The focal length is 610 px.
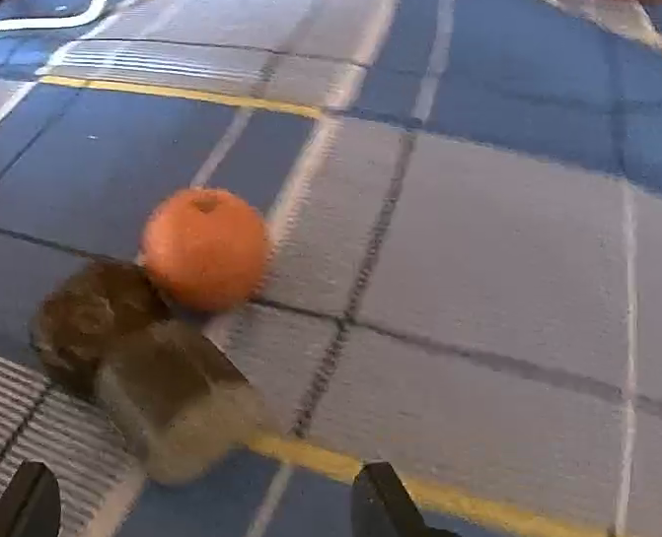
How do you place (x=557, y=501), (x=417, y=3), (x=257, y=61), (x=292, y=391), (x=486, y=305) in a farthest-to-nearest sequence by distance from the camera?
(x=417, y=3), (x=257, y=61), (x=486, y=305), (x=292, y=391), (x=557, y=501)

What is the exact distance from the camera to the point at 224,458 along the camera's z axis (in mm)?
157

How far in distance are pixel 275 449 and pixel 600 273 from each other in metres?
0.129

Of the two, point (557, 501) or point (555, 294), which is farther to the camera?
point (555, 294)

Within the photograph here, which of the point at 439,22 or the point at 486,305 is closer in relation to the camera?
the point at 486,305

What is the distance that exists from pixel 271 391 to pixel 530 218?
0.389 feet

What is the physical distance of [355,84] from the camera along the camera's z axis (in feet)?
0.931

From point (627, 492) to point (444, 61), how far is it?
0.731ft

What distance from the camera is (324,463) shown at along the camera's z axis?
15.7cm

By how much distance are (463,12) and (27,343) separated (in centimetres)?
27.9

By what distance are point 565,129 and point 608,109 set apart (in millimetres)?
29

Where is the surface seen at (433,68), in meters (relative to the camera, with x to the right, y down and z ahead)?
(0.054, -0.100, 0.292)

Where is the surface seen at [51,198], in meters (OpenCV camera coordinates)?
(-0.115, -0.031, 0.234)

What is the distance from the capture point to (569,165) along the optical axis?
24.3 centimetres

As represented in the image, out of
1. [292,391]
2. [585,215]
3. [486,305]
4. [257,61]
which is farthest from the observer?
[257,61]

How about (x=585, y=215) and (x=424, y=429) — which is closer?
(x=424, y=429)

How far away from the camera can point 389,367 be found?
179mm

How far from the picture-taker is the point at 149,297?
172 mm

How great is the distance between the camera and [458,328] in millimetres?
188

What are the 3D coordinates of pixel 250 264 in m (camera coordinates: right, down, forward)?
(-0.024, -0.001, 0.180)

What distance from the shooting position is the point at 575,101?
0.270 metres

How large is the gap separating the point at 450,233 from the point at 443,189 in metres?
0.024

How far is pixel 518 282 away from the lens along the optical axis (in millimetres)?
201
